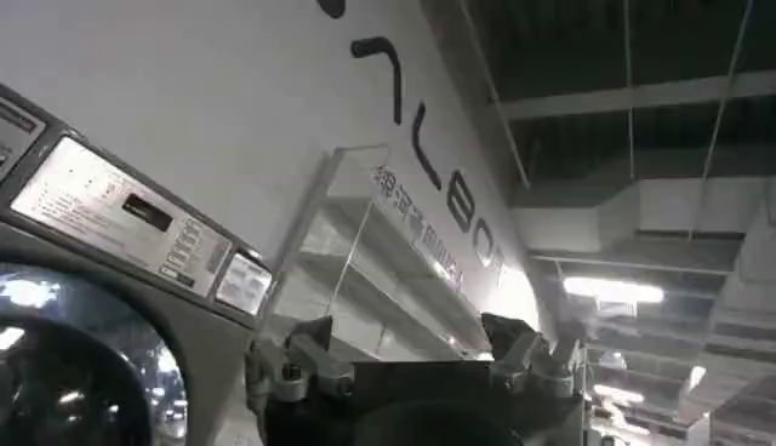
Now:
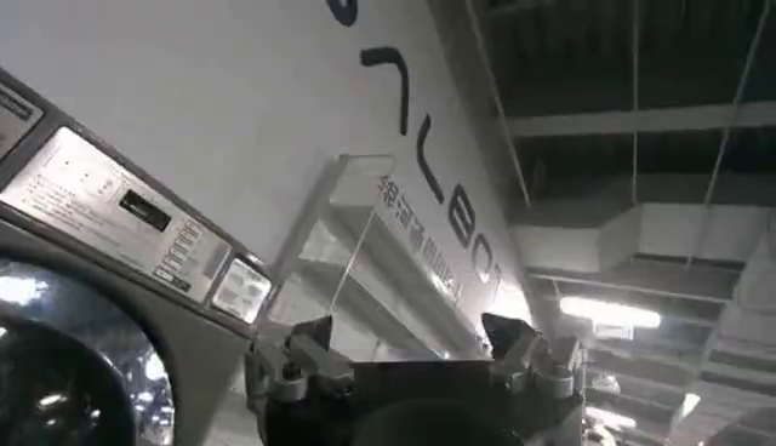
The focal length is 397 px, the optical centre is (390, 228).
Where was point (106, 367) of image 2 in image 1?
[122, 364]
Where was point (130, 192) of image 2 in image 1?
[132, 195]
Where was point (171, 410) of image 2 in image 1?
[184, 403]
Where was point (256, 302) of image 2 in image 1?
[258, 294]
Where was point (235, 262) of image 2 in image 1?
[236, 257]
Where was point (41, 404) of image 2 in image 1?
[62, 401]
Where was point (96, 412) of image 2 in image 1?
[114, 408]
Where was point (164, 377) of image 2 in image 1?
[176, 370]
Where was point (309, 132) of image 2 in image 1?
[304, 127]
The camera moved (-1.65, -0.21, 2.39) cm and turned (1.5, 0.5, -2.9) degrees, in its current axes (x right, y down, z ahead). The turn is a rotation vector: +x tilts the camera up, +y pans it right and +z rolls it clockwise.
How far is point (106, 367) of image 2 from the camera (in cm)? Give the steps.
Match in image 1: (122, 364)
Lens distortion: small
Corrected for the turn = (122, 364) rotated by (-1.5, -0.5, 2.9) degrees = (108, 362)
Shift in y = 362 - 367 = -5 px, too small to triangulate
Depth by eye ~ 47.4 cm
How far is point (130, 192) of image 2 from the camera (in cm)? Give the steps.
Match in image 1: (132, 195)
Lens distortion: small
Corrected for the turn = (132, 195) rotated by (-1.5, -0.5, 2.9) degrees = (129, 192)
Shift in x = 129 - 130 = -1 px, too small to triangulate
Depth by eye ~ 47.4 cm
